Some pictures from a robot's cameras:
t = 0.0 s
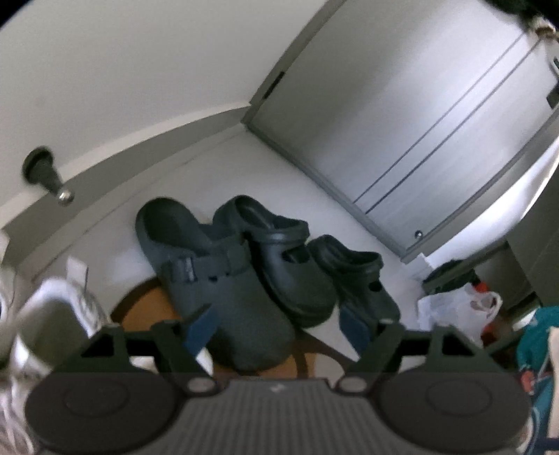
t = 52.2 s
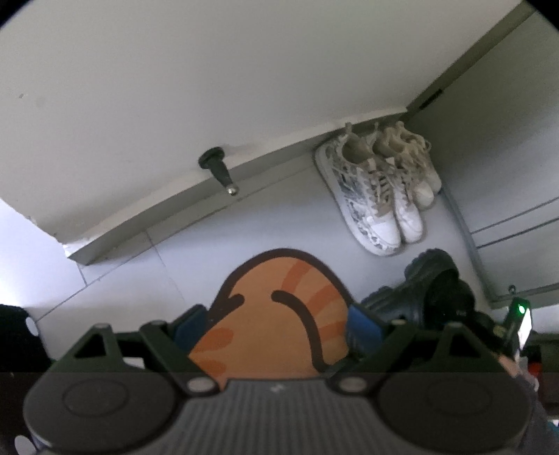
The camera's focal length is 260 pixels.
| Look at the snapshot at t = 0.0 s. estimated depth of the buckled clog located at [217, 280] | 28.8 cm |
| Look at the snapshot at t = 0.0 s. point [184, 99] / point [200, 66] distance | 6.7 cm |
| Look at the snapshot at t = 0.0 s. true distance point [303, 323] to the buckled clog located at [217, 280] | 15.7 cm |
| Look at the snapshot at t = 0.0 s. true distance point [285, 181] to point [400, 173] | 35.4 cm |
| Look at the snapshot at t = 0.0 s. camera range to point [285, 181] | 68.7 cm |
